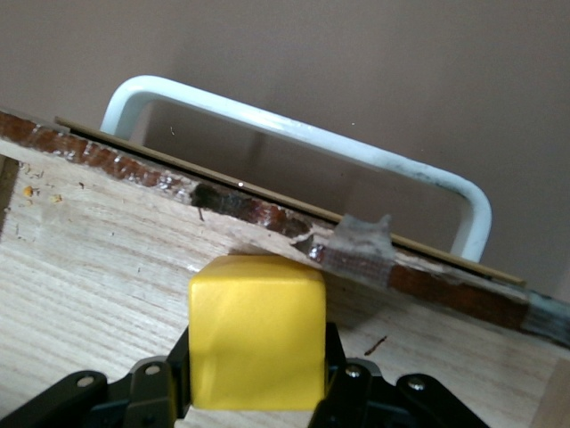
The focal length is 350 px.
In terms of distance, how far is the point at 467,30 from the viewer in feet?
0.845

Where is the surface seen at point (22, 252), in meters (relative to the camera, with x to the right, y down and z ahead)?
(-0.146, 0.021, 0.189)

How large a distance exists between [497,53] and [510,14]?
2.8cm

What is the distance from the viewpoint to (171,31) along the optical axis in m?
0.285

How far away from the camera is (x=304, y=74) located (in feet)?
0.904

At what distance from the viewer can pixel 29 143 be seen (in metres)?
0.112

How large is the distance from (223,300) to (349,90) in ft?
0.688

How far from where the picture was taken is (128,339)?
0.187m

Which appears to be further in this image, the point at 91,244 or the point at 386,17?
the point at 386,17

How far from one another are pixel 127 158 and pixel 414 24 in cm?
24.8

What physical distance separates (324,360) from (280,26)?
0.253 m

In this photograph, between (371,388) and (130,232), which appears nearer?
(371,388)

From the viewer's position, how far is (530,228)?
26.7 cm

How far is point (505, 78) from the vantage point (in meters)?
0.258

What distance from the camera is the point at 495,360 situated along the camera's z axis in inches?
6.62

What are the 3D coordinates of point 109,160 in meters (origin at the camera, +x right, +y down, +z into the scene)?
(-0.057, -0.018, 0.110)

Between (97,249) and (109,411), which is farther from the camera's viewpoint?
(97,249)

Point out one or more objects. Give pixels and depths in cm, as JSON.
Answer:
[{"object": "block", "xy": [256, 333], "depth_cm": 12.4}, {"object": "pale tray floor", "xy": [81, 285], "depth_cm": 18.8}]
